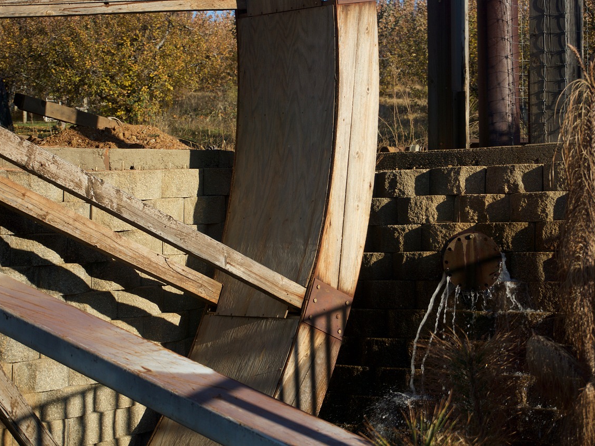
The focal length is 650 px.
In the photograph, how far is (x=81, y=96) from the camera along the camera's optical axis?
13.8m

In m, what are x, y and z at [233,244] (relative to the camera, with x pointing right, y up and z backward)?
(-0.48, -0.16, -4.88)

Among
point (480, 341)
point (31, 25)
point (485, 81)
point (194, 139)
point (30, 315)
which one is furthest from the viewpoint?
point (31, 25)

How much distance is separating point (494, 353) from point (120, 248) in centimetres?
227

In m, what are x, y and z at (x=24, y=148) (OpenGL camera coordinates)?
(-1.43, 0.39, -3.44)

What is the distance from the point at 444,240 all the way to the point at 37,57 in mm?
11879

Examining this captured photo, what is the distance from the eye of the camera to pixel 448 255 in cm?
465

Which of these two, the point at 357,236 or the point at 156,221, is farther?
the point at 357,236

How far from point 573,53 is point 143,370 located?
16.1ft

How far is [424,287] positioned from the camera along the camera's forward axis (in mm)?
4844

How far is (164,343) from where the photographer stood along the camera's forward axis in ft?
15.8

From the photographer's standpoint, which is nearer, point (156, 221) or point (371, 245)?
point (156, 221)

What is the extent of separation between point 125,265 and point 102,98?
10050 millimetres

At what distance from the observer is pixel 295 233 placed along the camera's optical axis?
15.1 feet

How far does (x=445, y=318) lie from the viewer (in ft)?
15.1

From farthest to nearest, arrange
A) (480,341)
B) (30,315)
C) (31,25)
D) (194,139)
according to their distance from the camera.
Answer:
(31,25)
(194,139)
(480,341)
(30,315)

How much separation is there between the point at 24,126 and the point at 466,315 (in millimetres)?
9829

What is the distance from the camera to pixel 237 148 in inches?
198

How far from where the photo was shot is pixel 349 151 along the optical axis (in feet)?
15.0

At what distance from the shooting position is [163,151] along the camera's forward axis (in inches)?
194

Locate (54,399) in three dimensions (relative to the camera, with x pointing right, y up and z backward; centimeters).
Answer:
(-157, -114, -425)

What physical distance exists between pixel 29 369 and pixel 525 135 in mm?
7634

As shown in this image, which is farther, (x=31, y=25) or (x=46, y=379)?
(x=31, y=25)
